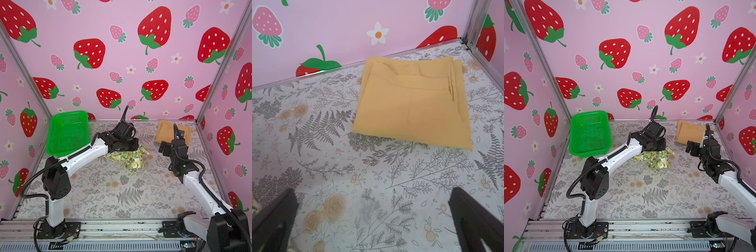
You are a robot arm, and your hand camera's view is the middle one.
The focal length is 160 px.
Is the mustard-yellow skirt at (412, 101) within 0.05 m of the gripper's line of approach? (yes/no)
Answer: no
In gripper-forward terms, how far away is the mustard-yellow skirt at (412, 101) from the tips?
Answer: I'd say 0.261 m.
